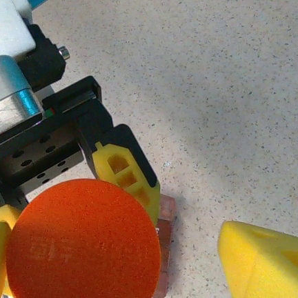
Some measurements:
I need the distance from the fingertips to the round orange screw cap at (x=83, y=239). I need it in cm.
1.4
